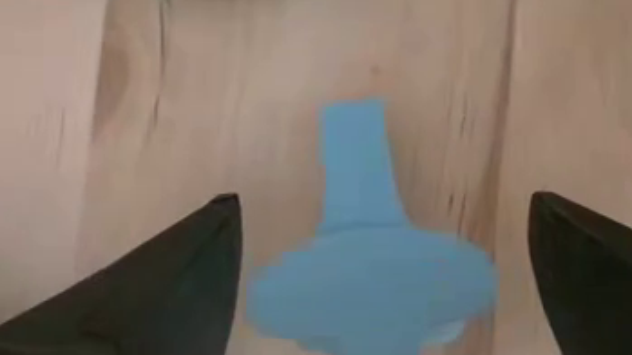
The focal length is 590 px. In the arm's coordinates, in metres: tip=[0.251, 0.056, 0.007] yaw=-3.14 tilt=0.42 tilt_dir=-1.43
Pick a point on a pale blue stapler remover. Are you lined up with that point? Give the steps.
Pale blue stapler remover: at (373, 294)
Where the gripper would land: (391, 217)
Error right in the picture ≈ -0.004 m
Error up in the picture ≈ -0.008 m
Picture right, in the arm's axes = (cos(yaw), sin(yaw)) = (cos(-3.14), sin(-3.14)) = (-1.000, -0.002)
Picture up, in the arm's axes = (-sin(yaw), cos(yaw)) = (0.002, -1.000)
Move = error right × picture right + error up × picture up = -0.004 × (-1.000, -0.002) + (-0.008) × (0.002, -1.000) = (0.004, 0.008) m
Target = tip + move = (0.251, 0.056) + (0.004, 0.008) = (0.255, 0.064) m
Distance to move = √(0.004² + 0.008²) = 0.009 m
Lined up (within 0.02 m)? 0.009 < 0.02, so yes
